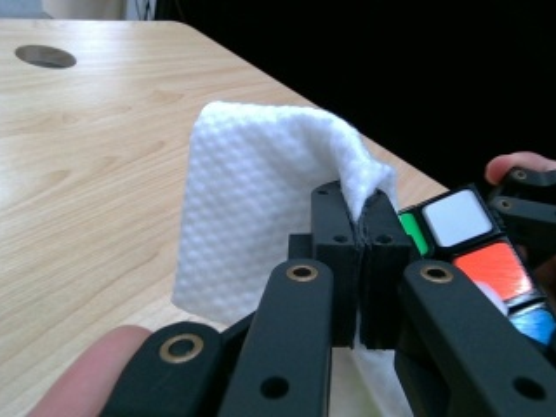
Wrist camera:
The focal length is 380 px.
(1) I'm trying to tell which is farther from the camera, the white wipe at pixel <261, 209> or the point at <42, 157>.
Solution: It would be the point at <42, 157>.
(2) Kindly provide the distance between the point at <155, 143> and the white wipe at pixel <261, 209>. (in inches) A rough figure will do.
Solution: Around 9 inches.
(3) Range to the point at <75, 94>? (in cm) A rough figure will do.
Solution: Estimated at 35 centimetres.
